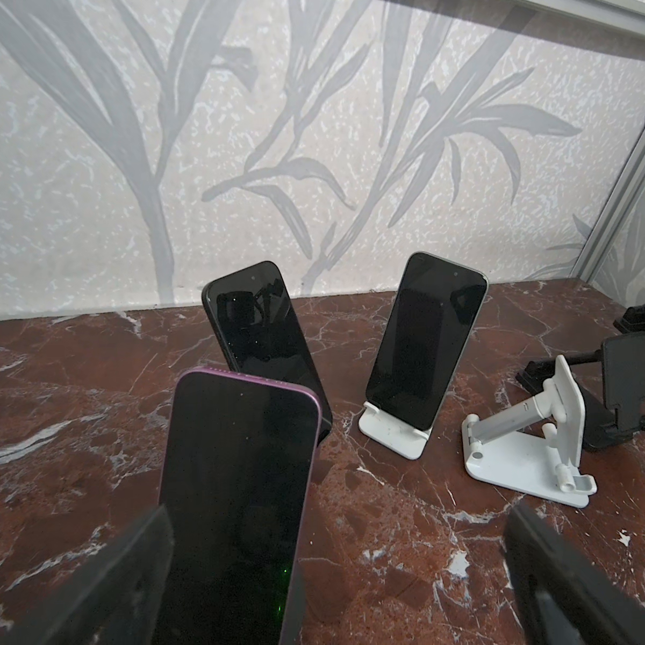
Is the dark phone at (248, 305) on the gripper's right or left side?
left

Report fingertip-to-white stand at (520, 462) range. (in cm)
31.6

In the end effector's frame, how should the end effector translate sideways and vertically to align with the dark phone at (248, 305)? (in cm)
left: 6.5 / down: 2.3

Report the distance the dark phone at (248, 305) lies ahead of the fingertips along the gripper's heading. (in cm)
18.0

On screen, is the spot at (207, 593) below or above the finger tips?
below

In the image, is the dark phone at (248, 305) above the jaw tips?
yes

